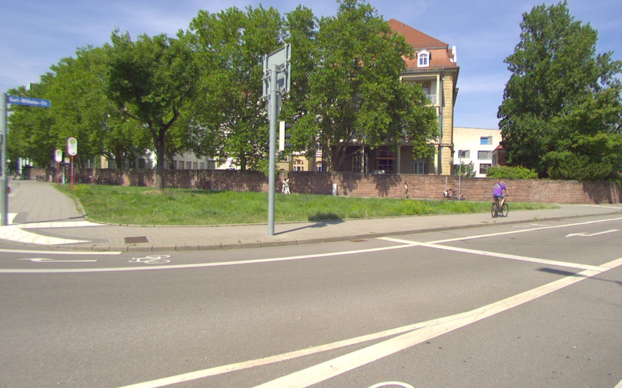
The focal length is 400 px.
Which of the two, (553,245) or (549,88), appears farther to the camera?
(549,88)

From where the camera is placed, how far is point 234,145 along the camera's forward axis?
41.4 m

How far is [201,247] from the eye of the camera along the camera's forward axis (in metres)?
9.65

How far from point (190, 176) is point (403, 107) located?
2557 cm

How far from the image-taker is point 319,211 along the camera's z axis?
641 inches

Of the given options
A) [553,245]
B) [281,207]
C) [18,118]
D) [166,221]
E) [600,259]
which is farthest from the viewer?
[18,118]

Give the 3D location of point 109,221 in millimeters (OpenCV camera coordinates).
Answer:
(-6082, 785, 12393)

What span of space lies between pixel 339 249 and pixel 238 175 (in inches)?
1426

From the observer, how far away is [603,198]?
4062cm

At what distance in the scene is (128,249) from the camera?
923 centimetres

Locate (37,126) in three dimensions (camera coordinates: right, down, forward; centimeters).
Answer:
(-3513, -843, 5301)

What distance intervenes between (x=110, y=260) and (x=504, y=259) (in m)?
8.08

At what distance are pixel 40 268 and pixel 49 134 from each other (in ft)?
166

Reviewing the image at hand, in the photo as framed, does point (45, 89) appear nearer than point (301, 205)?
No

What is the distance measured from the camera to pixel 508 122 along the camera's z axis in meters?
69.1

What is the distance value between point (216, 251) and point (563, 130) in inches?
1697

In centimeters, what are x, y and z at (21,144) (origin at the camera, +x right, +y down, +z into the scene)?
(-4170, -692, 5945)

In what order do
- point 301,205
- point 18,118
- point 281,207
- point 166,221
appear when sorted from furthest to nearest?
point 18,118 > point 301,205 > point 281,207 > point 166,221

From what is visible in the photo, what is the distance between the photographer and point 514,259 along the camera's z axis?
28.1 ft

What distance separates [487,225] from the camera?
16.3 m

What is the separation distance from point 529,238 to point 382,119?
24.3 meters

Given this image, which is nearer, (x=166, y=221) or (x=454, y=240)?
(x=454, y=240)

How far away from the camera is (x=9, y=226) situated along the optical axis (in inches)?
441
